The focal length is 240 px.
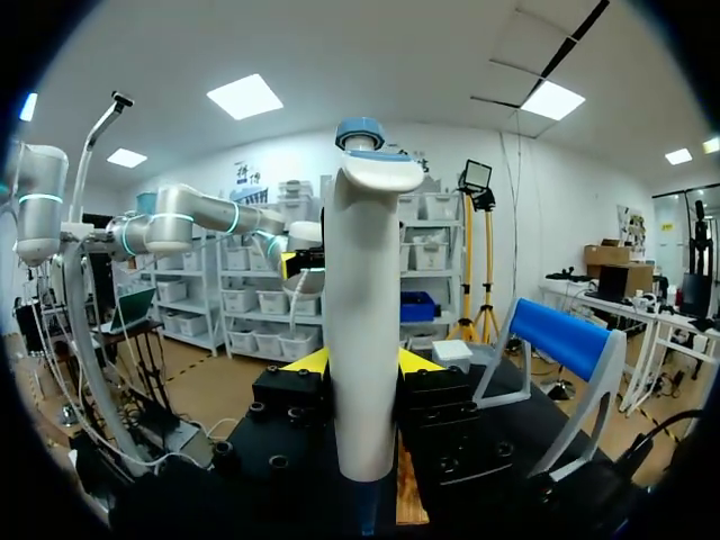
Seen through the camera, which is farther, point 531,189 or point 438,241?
point 531,189

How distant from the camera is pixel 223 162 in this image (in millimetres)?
2626

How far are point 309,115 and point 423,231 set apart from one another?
5.769 ft

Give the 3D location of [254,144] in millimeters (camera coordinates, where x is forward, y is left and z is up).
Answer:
(2577, 1439, 1553)

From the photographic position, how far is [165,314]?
7.766 ft

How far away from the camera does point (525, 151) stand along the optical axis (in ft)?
7.458

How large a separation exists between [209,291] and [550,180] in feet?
14.847

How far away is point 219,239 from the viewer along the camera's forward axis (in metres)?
2.180

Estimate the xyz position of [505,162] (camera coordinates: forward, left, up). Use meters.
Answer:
(2.303, -1.686, 1.214)

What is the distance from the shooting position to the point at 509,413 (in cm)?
38.5

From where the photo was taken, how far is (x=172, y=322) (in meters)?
2.285

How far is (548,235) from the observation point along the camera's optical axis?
2.289 metres

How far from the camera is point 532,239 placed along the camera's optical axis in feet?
7.599

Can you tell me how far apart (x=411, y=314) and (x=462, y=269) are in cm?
57.6

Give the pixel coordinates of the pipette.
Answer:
(362, 338)

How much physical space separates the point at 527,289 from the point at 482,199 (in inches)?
51.34

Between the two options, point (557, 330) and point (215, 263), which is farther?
point (215, 263)

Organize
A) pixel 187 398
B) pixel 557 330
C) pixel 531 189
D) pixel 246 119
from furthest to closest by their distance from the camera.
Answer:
pixel 531 189, pixel 246 119, pixel 187 398, pixel 557 330
